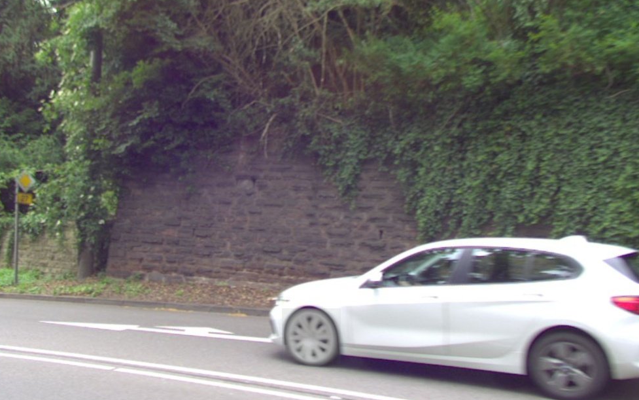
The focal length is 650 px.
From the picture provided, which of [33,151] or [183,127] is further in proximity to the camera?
[33,151]

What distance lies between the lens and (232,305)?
1197cm

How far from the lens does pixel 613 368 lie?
614 centimetres

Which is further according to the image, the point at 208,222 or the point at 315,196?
the point at 208,222

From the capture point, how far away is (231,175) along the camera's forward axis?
46.5 feet

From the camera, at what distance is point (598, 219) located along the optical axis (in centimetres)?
1038

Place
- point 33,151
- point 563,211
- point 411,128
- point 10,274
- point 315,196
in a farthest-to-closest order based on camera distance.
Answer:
1. point 33,151
2. point 10,274
3. point 315,196
4. point 411,128
5. point 563,211

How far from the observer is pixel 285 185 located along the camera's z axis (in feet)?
44.5

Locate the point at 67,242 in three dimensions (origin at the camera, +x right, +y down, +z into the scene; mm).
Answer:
(-6647, 1061, 16523)

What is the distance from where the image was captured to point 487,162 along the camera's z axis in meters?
11.3

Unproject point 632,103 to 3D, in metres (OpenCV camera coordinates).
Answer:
(4.51, -1.35, 10.39)

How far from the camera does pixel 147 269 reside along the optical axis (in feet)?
48.1

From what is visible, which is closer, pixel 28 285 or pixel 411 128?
pixel 411 128

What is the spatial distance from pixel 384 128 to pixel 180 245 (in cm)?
518

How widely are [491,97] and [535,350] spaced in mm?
6034

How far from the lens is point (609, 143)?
1042 centimetres

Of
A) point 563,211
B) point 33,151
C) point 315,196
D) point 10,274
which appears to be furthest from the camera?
point 33,151

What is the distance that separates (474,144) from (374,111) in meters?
1.96

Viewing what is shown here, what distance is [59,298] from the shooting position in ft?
44.1

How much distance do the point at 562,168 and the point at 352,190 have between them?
3693 mm

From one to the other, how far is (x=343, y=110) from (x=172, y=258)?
490 cm

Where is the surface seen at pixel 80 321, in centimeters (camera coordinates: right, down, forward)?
(-414, 203, 1075)

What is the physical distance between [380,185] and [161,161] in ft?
17.0
